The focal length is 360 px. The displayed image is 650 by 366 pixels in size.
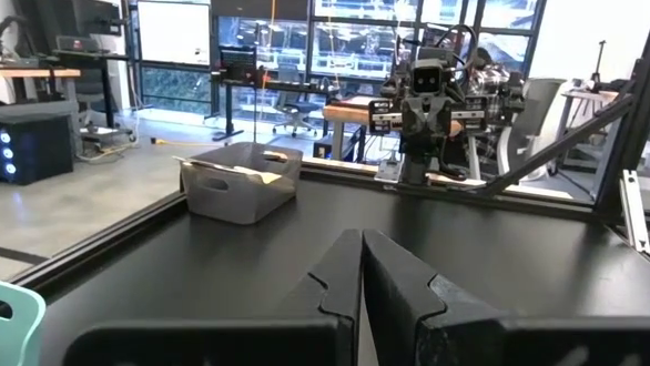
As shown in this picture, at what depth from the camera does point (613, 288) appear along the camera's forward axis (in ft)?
1.46

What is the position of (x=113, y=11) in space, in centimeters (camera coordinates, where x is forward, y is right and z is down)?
(376.0, -222.2, -180.3)

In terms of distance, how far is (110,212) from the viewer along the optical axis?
2445mm

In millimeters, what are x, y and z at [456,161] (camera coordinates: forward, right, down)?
(770, 283, -46)

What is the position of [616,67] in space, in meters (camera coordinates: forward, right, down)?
(3.490, 2.874, -1.144)

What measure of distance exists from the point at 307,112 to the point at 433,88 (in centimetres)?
357.4

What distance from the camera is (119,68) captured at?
426.1cm

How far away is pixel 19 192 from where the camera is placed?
2.65 m

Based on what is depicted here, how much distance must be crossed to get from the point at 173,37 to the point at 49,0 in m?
1.31

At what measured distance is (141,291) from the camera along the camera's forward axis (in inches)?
14.95

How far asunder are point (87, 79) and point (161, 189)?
178.8 cm

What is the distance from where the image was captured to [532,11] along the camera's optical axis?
12.365 ft

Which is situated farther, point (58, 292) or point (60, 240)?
point (60, 240)

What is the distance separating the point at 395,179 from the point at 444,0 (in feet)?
12.76

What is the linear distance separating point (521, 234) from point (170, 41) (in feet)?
15.96

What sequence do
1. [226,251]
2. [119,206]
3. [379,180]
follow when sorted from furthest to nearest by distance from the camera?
1. [119,206]
2. [379,180]
3. [226,251]

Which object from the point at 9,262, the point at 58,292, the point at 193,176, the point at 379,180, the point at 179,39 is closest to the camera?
the point at 58,292

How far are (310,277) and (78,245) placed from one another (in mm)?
452

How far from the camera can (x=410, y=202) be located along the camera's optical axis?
69.1 centimetres

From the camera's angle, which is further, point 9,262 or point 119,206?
point 119,206

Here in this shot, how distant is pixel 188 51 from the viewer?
446.3 centimetres

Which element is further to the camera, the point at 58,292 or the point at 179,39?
the point at 179,39

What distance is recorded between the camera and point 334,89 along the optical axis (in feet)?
13.00
